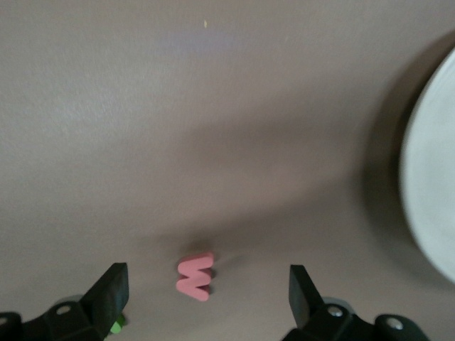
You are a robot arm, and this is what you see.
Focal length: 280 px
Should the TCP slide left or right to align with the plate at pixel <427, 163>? Right
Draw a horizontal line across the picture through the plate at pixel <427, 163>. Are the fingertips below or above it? Below
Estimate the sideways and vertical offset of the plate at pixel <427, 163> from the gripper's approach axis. 14.2 cm right / 6.3 cm up
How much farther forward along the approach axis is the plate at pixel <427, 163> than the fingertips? 2.2 cm
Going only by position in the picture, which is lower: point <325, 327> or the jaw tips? Point <325, 327>
